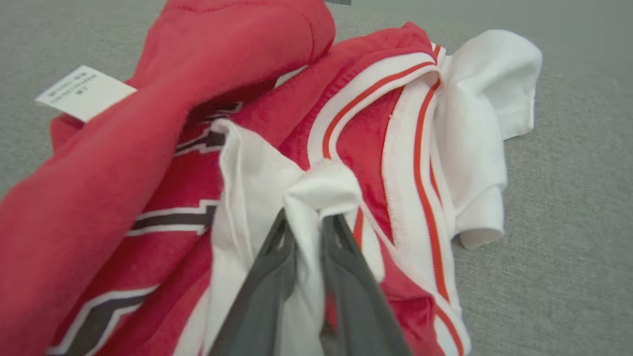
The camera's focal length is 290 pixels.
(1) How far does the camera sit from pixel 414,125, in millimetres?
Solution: 153mm
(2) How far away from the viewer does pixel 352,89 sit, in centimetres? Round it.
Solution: 15cm
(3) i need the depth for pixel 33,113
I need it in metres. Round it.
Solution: 0.18m
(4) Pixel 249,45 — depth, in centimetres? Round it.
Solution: 11cm
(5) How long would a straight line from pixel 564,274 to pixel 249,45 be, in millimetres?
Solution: 167mm
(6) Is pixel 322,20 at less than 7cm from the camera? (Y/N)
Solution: N
